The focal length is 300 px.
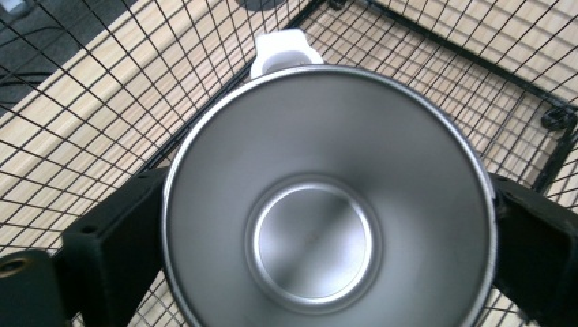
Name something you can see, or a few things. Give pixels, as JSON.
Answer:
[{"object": "white handle", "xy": [284, 52]}, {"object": "shiny steel cup", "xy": [327, 205]}]

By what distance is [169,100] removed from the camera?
22.7 cm

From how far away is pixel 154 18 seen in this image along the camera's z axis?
10.24 inches

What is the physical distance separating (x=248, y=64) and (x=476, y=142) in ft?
0.57

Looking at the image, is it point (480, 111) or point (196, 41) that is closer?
point (480, 111)

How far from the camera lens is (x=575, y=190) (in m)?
0.18

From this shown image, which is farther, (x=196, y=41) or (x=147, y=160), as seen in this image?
(x=196, y=41)

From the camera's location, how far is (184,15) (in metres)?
0.26

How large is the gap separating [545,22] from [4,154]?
1.397 feet

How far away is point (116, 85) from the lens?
0.776ft

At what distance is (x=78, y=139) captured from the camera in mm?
221

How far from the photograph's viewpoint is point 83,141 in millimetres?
221

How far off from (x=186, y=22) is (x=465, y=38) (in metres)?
0.23

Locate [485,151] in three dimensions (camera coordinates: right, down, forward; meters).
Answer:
(0.131, -0.008, 0.196)

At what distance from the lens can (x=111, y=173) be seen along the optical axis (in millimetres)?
209

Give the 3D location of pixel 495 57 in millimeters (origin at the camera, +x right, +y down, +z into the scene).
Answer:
(153, -79, 218)

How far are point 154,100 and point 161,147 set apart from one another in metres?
0.05
